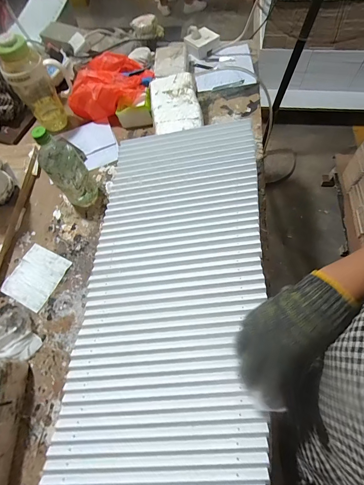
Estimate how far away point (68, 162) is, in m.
0.585
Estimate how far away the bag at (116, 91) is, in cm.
80.7
